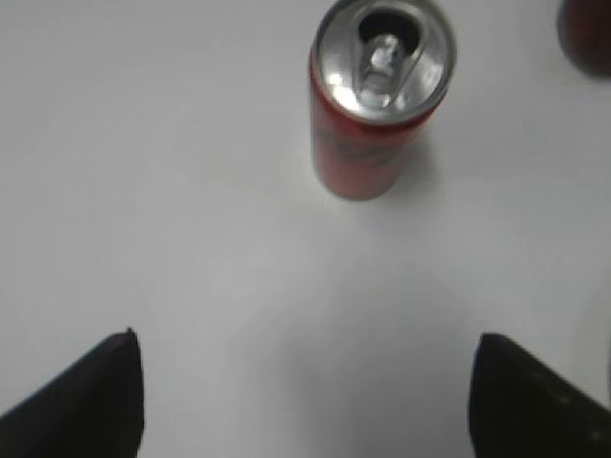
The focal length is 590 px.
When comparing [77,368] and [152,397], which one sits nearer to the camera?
[77,368]

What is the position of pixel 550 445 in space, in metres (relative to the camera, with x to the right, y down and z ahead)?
(0.036, 0.032, 0.088)

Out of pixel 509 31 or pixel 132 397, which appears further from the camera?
pixel 509 31

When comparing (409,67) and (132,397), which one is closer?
(132,397)

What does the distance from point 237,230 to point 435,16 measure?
18.0 cm

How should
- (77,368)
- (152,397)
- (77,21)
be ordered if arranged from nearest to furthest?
(77,368)
(152,397)
(77,21)

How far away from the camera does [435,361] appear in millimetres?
332

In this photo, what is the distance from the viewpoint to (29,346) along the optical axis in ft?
1.14

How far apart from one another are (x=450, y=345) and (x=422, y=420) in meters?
0.04

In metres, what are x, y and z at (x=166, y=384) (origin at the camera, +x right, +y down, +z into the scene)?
(-0.080, 0.089, 0.339)

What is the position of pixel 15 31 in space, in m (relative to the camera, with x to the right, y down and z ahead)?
(-0.189, -0.128, 0.382)

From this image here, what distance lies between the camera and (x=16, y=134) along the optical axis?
0.37m

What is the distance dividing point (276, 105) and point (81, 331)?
178 mm

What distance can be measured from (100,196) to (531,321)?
262 millimetres

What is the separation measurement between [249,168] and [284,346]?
0.11m

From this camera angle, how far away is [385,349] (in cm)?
33.5

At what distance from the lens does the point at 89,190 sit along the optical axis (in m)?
0.36

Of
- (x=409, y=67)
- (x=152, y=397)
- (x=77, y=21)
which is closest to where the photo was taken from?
(x=409, y=67)

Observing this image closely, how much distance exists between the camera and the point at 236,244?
35.0 centimetres

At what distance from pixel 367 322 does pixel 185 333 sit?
105 millimetres

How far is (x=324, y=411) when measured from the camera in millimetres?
331

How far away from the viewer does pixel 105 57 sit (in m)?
0.38

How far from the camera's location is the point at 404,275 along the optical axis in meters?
0.34
